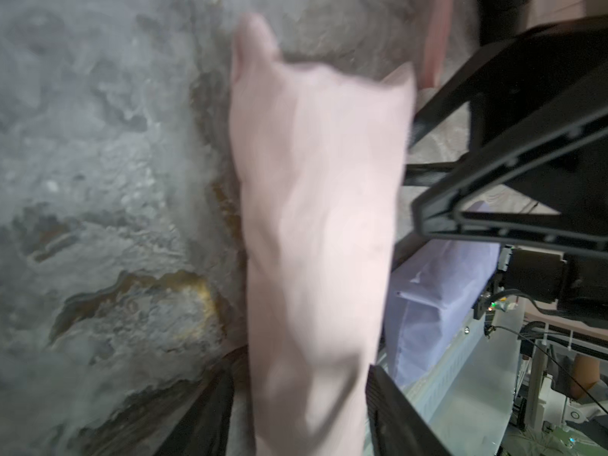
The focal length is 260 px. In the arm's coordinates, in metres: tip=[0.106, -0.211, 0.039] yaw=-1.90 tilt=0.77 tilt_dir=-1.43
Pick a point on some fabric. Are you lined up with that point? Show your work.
Fabric: pixel (320, 125)
Where the gripper would land if lowered straight down: (261, 345)
Offset right in the picture ≈ -0.007 m (as if seen from straight overhead; perspective puts the point's pixel right of the landing spot)
Offset up in the picture ≈ 0.080 m
Picture right, in the arm's axes = (cos(yaw), sin(yaw)) = (cos(-1.90), sin(-1.90)) = (-0.323, -0.946)
Picture up, in the arm's axes = (-sin(yaw), cos(yaw)) = (0.946, -0.323)
Move = offset right · picture right + offset up · picture up = -0.007 · (-0.323, -0.946) + 0.080 · (0.946, -0.323) = (0.078, -0.019) m
New position = tip + move = (0.106, -0.211) + (0.078, -0.019) = (0.184, -0.230) m
Distance to move = √(0.078² + (-0.019)²) = 0.080 m
Lined up (within 0.02 m)? 0.080 ≥ 0.02, so no
